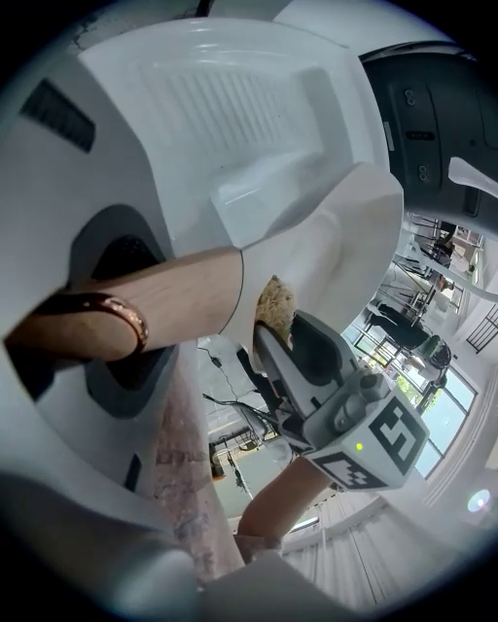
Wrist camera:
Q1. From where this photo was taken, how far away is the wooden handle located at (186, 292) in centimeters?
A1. The wooden handle located at (186, 292) sits about 6.5 cm away.

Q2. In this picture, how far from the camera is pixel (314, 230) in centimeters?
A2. It's 18.6 cm away.

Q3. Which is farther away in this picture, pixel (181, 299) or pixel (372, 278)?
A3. Probably pixel (372, 278).

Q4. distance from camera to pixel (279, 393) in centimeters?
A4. About 12.9 cm.

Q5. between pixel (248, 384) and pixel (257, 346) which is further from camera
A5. Pixel (248, 384), by depth.

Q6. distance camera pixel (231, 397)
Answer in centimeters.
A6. Maybe 220.1 cm.

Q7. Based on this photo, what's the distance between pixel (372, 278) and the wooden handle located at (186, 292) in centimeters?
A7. Roughly 30.8 cm in a straight line.

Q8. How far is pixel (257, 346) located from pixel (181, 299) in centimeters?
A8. The distance is about 9.5 cm.

